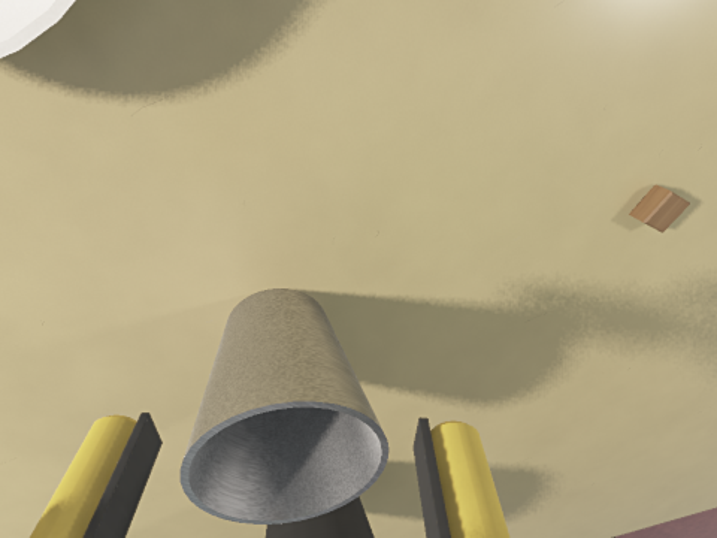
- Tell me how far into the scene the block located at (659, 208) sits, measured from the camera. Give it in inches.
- About 8.5 in.
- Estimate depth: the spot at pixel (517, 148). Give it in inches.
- Looks like 7.6 in.
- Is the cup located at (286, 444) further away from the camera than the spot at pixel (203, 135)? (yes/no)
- yes
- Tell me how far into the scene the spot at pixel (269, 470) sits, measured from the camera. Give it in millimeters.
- I'd say 186 mm.
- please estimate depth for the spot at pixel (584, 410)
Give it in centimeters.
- 33.1 cm or so.
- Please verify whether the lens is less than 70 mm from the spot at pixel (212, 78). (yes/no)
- no
